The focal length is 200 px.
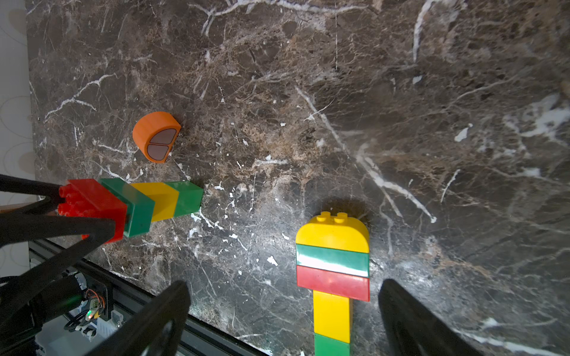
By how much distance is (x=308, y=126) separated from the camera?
0.682 ft

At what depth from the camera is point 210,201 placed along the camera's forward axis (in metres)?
0.270

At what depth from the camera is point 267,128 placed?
8.97 inches

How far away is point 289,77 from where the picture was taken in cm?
21.3

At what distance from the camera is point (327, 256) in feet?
0.574

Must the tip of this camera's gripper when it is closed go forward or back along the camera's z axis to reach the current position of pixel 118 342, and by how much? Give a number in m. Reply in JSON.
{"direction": "back", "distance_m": 0.035}

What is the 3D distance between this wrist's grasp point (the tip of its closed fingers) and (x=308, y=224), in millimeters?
90

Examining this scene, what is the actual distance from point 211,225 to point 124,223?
0.105 meters

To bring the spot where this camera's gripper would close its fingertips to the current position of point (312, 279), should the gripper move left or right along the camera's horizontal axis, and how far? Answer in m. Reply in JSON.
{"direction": "right", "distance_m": 0.025}

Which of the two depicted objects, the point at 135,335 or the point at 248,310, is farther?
the point at 248,310

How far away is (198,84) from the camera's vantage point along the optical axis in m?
0.267

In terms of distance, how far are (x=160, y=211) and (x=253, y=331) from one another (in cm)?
18.1

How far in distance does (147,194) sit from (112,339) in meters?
0.172

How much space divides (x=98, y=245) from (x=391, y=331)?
0.670ft

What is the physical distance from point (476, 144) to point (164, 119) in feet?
1.106

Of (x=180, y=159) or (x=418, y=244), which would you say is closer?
(x=418, y=244)

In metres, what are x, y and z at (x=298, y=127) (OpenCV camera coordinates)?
(0.015, -0.049, 0.213)

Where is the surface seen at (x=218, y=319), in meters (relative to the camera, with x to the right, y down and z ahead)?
(-0.090, 0.184, 0.277)

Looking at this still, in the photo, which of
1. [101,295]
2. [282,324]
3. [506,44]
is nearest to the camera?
[506,44]

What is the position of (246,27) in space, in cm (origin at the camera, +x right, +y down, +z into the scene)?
(-4.4, -16.2, 23.1)

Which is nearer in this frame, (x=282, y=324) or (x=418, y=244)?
(x=418, y=244)

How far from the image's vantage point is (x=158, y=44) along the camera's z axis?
293mm

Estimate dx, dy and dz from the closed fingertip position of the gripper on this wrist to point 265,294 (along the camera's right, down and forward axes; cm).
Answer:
(-2.3, 8.2, 14.7)

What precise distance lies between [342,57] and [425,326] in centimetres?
19.7

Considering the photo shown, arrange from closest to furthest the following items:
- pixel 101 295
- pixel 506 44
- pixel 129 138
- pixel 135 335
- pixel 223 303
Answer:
pixel 135 335 < pixel 506 44 < pixel 223 303 < pixel 129 138 < pixel 101 295

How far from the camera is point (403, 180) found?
176 millimetres

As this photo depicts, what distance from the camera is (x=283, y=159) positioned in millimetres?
222
